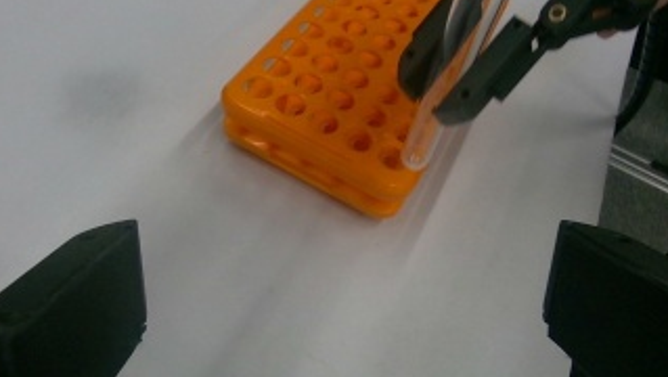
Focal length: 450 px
[request] In this picture, how far from the camera is the orange rack at (331, 93)?
[reply] 28.2 cm.
[request] How far away from the viewer does the spot at pixel (179, 86) sit?
[reply] 32.3 cm.
[request] Tell me the distance from the viewpoint to the spot at pixel (650, 350).
[reply] 7.1 cm.
